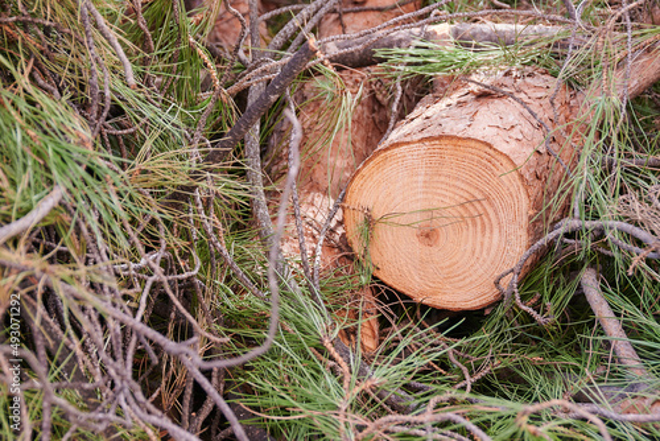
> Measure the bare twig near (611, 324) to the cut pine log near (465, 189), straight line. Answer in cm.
23.3 centimetres
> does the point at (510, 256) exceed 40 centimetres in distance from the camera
Yes
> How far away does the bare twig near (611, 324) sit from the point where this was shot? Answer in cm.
72.3 centimetres
